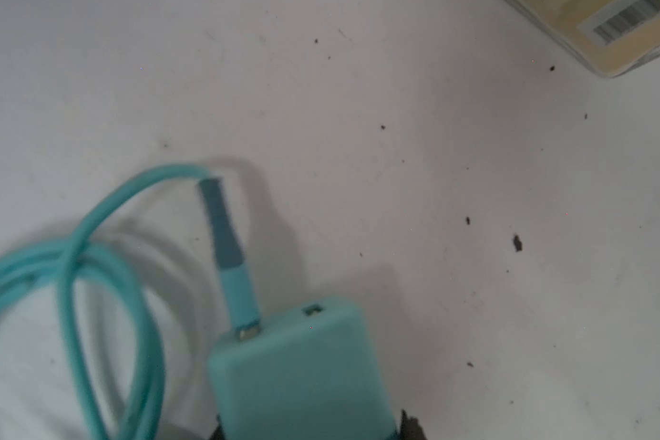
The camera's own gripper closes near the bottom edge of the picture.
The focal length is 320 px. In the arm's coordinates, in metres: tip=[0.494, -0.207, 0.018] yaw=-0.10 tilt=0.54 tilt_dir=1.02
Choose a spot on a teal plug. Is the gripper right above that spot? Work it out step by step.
Teal plug: at (293, 384)
Where the gripper would land: (311, 438)
Gap right in the image ≈ -0.008 m
Gap up in the image ≈ 0.022 m
Image right, in the arm's axes = (cos(yaw), sin(yaw)) = (cos(-0.10), sin(-0.10)) = (0.995, -0.100)
Image up, in the arm's axes = (-sin(yaw), cos(yaw)) = (0.100, 0.995)
Move = gap right × image right + gap up × image up = -0.008 × (0.995, -0.100) + 0.022 × (0.100, 0.995) = (-0.006, 0.023) m
Goal = tip + move = (0.494, -0.207) + (-0.006, 0.023) = (0.488, -0.184) m
Length of the move = √((-0.006)² + 0.023²) = 0.024 m
Lined up (within 0.02 m)? 0.024 ≥ 0.02, so no
